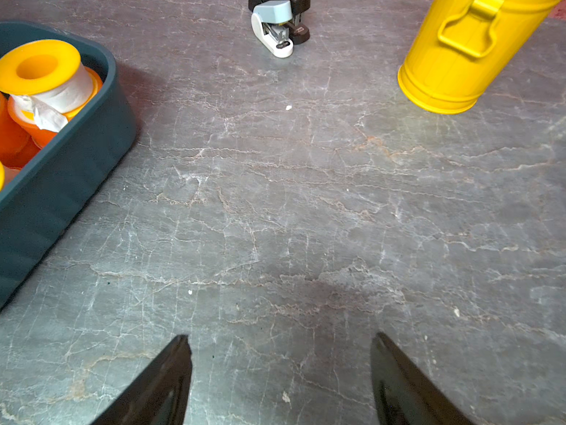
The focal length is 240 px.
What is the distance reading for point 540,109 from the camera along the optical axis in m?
0.28

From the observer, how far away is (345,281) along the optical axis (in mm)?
196

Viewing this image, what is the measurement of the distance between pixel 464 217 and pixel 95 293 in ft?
1.03

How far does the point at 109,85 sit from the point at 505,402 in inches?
13.84

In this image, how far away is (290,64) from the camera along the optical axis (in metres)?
0.30

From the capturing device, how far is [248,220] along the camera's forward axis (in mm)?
214

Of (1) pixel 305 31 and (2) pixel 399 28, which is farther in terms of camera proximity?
(2) pixel 399 28

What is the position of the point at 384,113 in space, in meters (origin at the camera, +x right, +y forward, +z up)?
(0.112, 0.274, 0.102)

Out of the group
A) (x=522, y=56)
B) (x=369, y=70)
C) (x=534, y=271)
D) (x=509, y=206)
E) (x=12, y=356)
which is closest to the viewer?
(x=12, y=356)

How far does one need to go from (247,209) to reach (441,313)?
0.563 feet

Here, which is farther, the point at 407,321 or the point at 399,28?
the point at 399,28

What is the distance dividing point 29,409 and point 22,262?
0.09m

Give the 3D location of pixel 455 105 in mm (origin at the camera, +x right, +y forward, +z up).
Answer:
(186, 267, 107)

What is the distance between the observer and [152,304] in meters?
0.18

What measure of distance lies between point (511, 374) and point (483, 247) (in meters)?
0.09

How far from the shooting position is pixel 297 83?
28.9cm

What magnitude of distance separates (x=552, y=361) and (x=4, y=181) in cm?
39.9

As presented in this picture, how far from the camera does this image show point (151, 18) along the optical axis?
1.092 feet

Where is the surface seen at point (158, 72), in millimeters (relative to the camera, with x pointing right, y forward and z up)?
(-149, 287, 156)

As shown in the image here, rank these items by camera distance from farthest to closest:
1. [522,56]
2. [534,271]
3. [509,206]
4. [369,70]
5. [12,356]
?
[522,56] → [369,70] → [509,206] → [534,271] → [12,356]

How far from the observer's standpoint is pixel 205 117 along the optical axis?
262 mm

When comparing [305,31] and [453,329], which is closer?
[453,329]

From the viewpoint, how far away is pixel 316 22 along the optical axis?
34.1 cm
